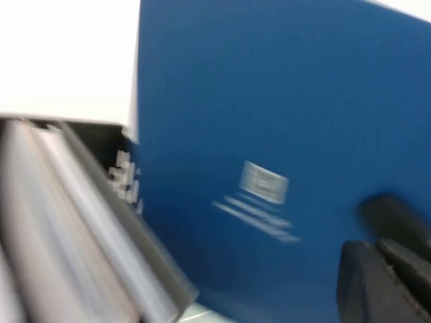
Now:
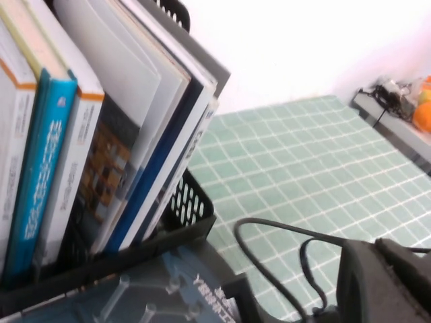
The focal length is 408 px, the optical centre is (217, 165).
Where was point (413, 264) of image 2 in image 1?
on the gripper
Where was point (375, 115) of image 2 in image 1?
hidden
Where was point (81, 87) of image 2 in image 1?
out of view
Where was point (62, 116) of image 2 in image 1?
out of view
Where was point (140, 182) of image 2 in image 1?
out of view
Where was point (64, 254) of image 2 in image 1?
out of view
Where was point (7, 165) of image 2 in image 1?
out of view
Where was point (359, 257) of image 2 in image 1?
on the gripper
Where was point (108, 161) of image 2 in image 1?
out of view
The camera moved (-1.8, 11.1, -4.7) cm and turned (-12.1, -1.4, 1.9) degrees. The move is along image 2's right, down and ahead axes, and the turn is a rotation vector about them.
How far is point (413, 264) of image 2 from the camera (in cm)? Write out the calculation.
Match in image 1: it moves with the camera, so can't triangulate
Depth by eye: about 9.7 cm
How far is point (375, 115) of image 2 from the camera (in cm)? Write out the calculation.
Match in image 1: hidden, so can't triangulate
Depth by eye: about 110.6 cm
